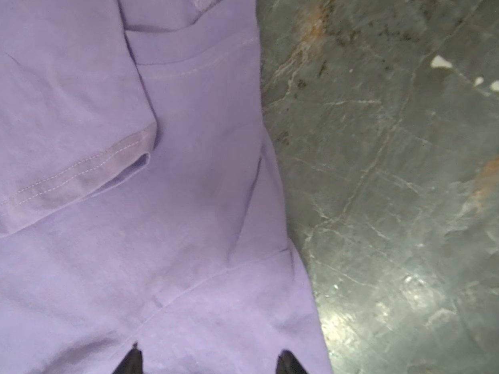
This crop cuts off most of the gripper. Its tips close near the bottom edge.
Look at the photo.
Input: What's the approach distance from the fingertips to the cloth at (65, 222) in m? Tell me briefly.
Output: 0.088 meters or so.
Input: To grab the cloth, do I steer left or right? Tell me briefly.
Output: From what I can see, left.
